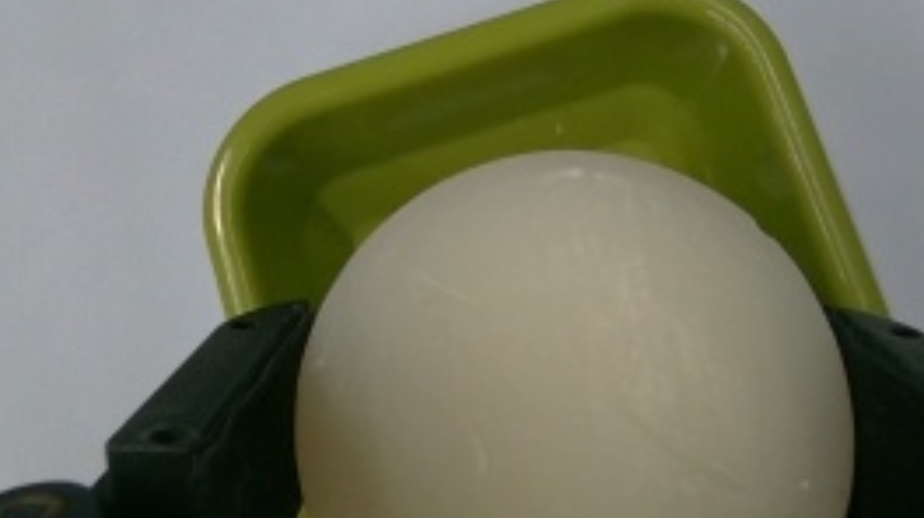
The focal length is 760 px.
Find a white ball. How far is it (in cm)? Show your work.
Pixel: (575, 411)
Opposite edges: (299, 432), (848, 432)
Apparent span = 848 - 299 = 549 px
Actual span ≈ 5.8 cm
Distance from the camera = focal length × actual span / apparent span = 760 × 5.8 / 549 = 8.0 cm
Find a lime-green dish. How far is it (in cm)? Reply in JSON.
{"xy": [638, 68], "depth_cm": 12.7}
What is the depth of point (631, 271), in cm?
7.4
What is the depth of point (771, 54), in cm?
11.1
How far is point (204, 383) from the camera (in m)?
0.076
